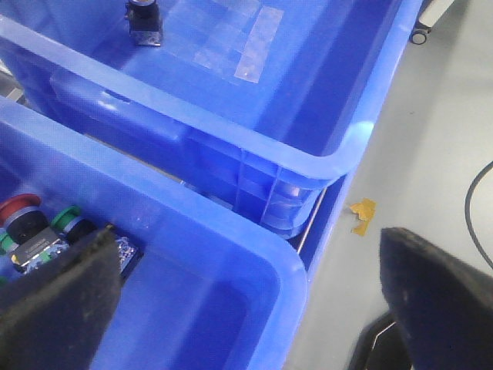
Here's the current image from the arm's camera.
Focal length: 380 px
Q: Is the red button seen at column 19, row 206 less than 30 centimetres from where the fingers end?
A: yep
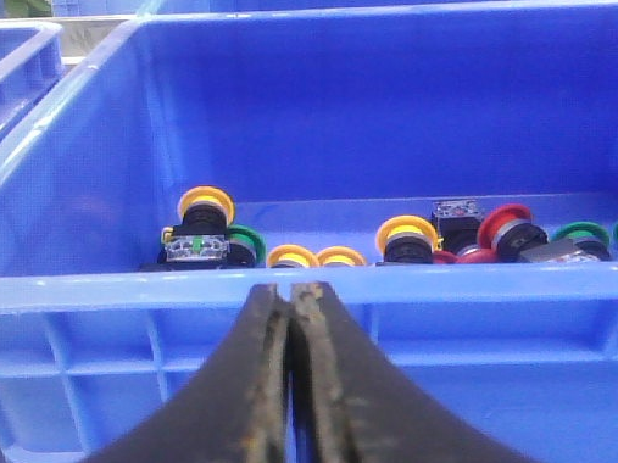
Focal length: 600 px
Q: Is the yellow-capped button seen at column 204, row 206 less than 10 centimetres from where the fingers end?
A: nope
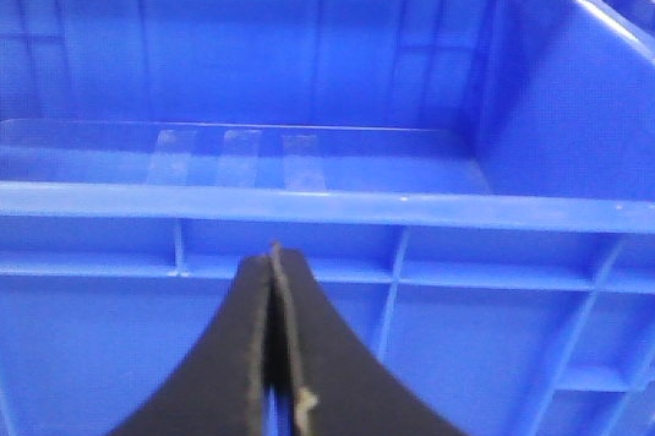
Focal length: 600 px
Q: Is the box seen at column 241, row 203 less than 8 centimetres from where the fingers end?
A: yep
